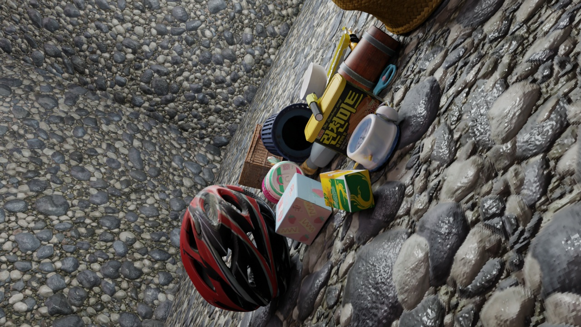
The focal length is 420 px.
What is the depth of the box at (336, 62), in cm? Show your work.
Opposite edges: (349, 29), (325, 90)
Physical size ≈ 18.2 cm
Size in pixels = √((349 − 325)² + (90 − 29)²) = 66 px
Depth = focal length × physical size / size in pixels = 420 × 18.2 / 66 = 115.8 cm
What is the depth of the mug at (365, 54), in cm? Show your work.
Opposite edges: (384, 32), (352, 83)
Physical size ≈ 12.4 cm
Size in pixels = √((384 − 352)² + (83 − 32)²) = 60 px
Depth = focal length × physical size / size in pixels = 420 × 12.4 / 60 = 86.8 cm
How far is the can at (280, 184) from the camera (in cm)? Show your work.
Opposite edges: (296, 163), (265, 197)
Physical size ≈ 10.8 cm
Size in pixels = √((296 − 265)² + (197 − 163)²) = 46 px
Depth = focal length × physical size / size in pixels = 420 × 10.8 / 46 = 98.6 cm
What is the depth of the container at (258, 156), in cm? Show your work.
Opposite edges: (261, 124), (241, 185)
Physical size ≈ 20.6 cm
Size in pixels = √((261 − 241)² + (185 − 124)²) = 64 px
Depth = focal length × physical size / size in pixels = 420 × 20.6 / 64 = 135.2 cm
